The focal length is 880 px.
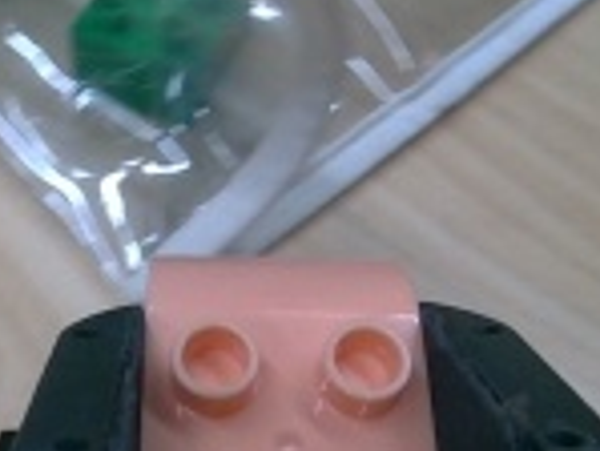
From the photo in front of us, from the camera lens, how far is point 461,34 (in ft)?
0.828

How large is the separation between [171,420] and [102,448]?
0.021 meters

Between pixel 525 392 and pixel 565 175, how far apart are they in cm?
15.5

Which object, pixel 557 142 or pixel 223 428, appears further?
pixel 557 142

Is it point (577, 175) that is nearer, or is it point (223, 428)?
point (223, 428)

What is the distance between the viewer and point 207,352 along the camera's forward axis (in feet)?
0.300

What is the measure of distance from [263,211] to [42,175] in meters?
0.058

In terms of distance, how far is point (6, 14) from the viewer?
0.763ft

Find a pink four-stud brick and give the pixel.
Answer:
(283, 444)

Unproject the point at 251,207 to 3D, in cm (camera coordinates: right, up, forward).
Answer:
(-1.0, 0.3, 17.7)

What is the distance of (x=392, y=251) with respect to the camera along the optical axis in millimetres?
202

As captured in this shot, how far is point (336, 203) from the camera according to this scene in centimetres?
20.8

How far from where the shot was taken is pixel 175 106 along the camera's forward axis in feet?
0.706

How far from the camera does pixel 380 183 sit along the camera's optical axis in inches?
8.42

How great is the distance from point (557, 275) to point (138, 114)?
0.346 ft

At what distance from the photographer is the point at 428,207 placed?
0.211m

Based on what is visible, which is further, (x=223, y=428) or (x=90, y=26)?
(x=90, y=26)

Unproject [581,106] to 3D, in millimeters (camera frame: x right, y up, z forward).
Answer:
(73, 30, 241)
